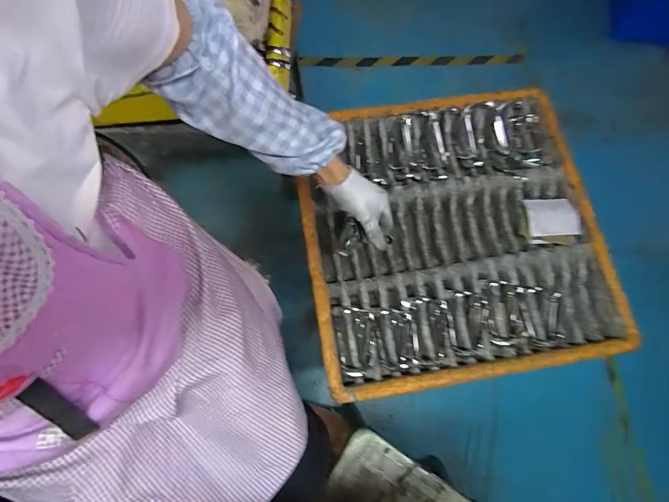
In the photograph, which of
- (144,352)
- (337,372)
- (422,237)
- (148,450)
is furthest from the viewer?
(422,237)

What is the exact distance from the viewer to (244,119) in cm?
41.7

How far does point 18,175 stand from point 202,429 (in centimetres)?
39.6

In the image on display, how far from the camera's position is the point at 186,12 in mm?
359

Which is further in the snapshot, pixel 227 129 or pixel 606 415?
pixel 606 415

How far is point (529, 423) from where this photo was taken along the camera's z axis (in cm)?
130.5

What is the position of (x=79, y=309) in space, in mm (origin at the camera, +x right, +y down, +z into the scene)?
(-219, 50, 326)

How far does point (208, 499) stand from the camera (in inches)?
18.30

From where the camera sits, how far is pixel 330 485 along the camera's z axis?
2.332ft

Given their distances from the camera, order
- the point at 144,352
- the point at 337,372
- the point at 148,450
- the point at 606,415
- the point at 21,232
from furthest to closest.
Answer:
the point at 606,415 > the point at 337,372 > the point at 148,450 > the point at 144,352 > the point at 21,232

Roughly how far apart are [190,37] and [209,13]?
3.0cm

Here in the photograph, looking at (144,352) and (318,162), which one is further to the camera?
(318,162)

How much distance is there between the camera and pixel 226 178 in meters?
1.314

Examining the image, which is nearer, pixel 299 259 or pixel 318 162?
pixel 318 162

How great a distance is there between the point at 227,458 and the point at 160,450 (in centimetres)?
8.3

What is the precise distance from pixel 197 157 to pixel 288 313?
0.623 m

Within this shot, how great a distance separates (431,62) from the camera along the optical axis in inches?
63.21

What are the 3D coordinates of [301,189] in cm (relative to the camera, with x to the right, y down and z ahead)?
(-6.5, -12.0, 74.4)

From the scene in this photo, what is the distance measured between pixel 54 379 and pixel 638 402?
1.546 metres

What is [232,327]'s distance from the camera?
0.494 meters

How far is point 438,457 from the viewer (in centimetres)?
115.1

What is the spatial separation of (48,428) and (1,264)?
241mm

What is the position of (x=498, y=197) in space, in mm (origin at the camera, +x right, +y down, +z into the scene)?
(325, -107, 752)
